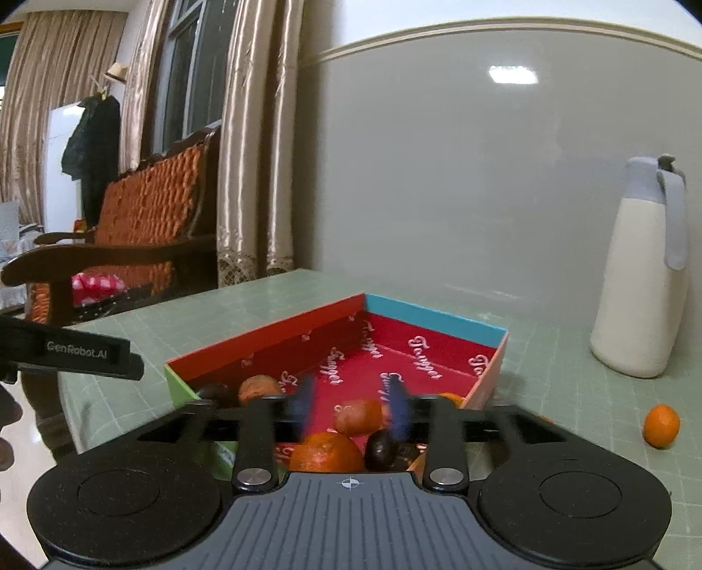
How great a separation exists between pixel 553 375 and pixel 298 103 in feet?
2.612

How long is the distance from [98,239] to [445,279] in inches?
80.88

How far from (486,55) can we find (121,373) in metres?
0.672

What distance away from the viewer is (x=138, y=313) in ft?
1.396

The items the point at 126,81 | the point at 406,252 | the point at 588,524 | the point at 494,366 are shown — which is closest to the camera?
the point at 588,524

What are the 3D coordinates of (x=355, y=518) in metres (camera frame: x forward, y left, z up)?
(0.046, -0.001, -0.036)

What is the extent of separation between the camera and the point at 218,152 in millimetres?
773

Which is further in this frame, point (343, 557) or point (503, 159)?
point (503, 159)

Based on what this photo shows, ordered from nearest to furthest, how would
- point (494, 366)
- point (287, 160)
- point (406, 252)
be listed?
1. point (494, 366)
2. point (406, 252)
3. point (287, 160)

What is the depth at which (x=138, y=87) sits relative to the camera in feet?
4.448

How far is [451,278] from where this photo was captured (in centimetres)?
57.8

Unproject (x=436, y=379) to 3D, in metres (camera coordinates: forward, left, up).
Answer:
(0.298, -0.083, -0.075)

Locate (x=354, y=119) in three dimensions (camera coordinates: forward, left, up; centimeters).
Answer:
(63.6, -1.2, 39.0)

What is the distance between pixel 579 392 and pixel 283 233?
25.40 inches

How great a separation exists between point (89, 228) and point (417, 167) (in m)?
2.192

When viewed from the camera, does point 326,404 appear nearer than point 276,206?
Yes

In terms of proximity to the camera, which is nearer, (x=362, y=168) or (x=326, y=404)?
(x=326, y=404)

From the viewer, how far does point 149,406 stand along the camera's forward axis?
227 millimetres

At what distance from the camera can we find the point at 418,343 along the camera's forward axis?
337 mm

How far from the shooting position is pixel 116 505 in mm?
39

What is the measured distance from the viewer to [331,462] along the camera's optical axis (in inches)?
5.91

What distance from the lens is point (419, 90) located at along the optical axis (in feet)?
1.747

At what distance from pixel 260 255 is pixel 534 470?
29.74 inches
